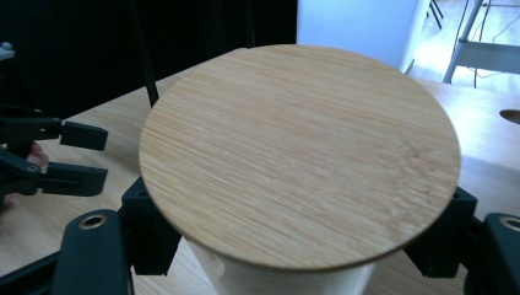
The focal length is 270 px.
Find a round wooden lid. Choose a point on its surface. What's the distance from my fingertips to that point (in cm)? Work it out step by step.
Where the fingertips would meet: at (280, 162), depth ≈ 11.2 cm
Round wooden lid: at (301, 154), depth ≈ 7.2 cm
Forward = object depth − fingertip depth = 7.2 − 11.2 = -4.0 cm
Right of the fingertips ≈ 0.3 cm
Down from the fingertips ≈ -0.5 cm
Total distance = √(forward² + right² + down²) = √((-4.0)² + 0.3² + (-0.5)²) = 4.0 cm
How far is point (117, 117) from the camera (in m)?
0.393
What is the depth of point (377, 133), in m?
0.076
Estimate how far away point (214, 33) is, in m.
1.476
